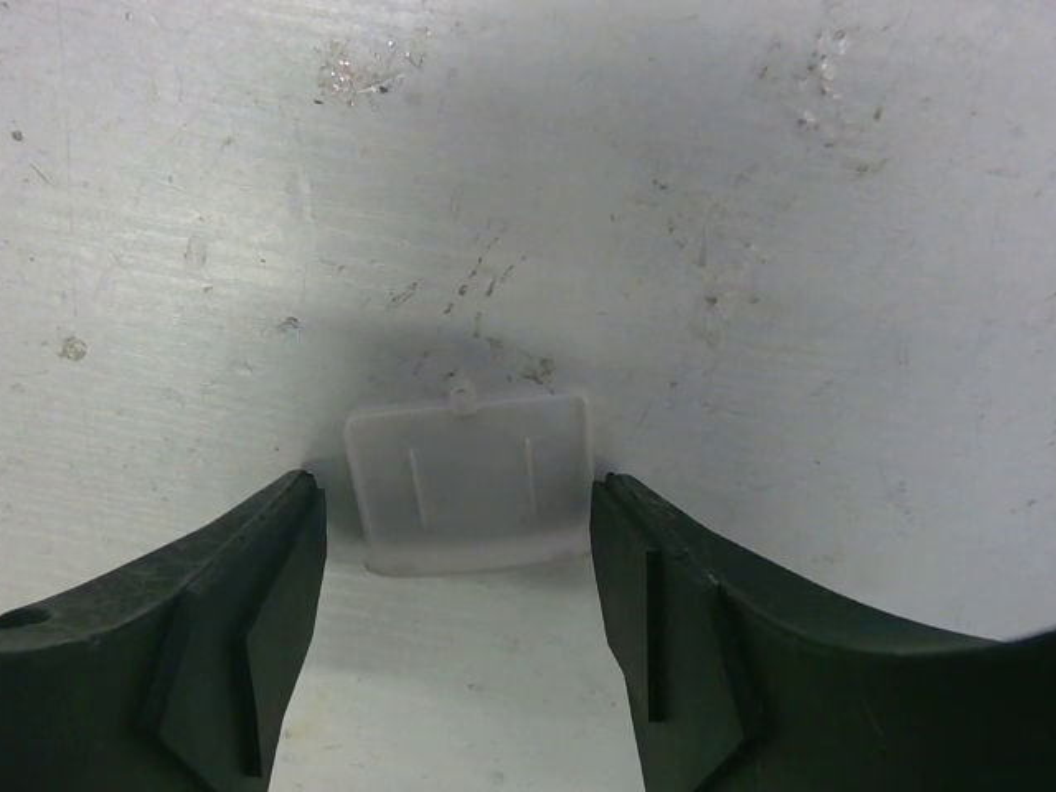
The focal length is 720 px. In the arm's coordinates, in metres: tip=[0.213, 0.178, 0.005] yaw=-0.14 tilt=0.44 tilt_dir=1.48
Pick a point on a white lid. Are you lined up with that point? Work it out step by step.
White lid: pixel (469, 469)
Where the gripper would land: (457, 481)
Offset right in the image ~ 0.003 m
Offset up in the image ~ 0.003 m
Image right, in the arm's axes = (cos(yaw), sin(yaw)) = (cos(-0.14), sin(-0.14)) = (0.990, -0.140)
Image up, in the arm's axes = (-sin(yaw), cos(yaw)) = (0.140, 0.990)
Move = offset right * image right + offset up * image up = 0.003 * (0.990, -0.140) + 0.003 * (0.140, 0.990) = (0.003, 0.003) m
Goal = tip + move = (0.213, 0.178) + (0.003, 0.003) = (0.216, 0.181) m
Length of the move = sqrt(0.003**2 + 0.003**2) = 0.004 m
Lined up (within 0.02 m)? 0.004 < 0.02, so yes
